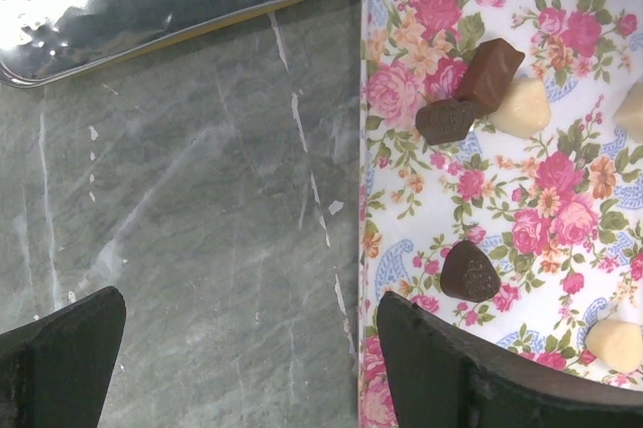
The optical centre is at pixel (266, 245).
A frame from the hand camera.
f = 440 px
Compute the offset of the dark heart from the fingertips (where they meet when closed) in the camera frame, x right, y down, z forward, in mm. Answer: 120, -3, 93
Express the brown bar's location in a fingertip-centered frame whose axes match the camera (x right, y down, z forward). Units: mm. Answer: 123, -107, 75
